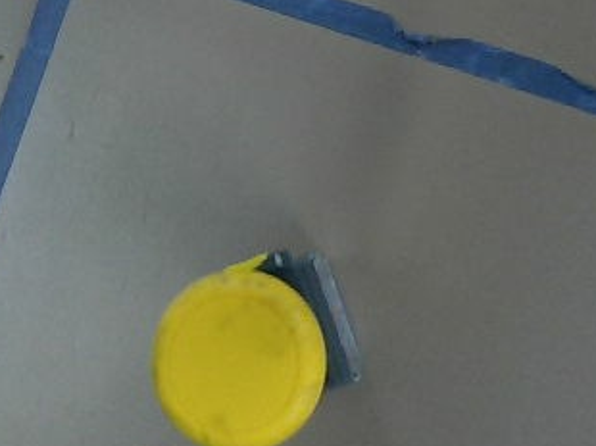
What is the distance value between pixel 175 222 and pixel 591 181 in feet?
0.407

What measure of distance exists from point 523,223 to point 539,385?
0.046 m

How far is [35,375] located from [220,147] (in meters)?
0.091

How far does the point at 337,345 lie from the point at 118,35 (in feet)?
0.384

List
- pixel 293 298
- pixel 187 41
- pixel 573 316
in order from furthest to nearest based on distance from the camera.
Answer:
pixel 187 41, pixel 573 316, pixel 293 298

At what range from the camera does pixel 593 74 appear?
0.249m

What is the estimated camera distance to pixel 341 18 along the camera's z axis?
26.4 cm

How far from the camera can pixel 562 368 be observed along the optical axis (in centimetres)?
25.2

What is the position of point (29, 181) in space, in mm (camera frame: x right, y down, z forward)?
(-84, -13, 285)

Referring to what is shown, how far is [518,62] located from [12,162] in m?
0.160

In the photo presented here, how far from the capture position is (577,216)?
250 mm

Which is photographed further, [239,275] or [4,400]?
[4,400]

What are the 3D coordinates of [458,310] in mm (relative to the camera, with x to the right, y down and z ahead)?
(46, 25, 258)

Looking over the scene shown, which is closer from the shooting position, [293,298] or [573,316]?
[293,298]

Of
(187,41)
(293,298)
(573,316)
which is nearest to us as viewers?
(293,298)

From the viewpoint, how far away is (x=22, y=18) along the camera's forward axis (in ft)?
0.936

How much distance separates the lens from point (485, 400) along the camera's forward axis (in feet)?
0.842

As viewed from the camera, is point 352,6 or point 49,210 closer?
point 352,6

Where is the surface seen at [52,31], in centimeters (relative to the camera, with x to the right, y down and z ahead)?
(-7.8, -6.1, 28.3)

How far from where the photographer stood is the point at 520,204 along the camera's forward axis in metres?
0.254

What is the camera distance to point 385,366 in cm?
26.2

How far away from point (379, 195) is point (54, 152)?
0.339 feet

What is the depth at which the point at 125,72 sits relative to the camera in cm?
27.8
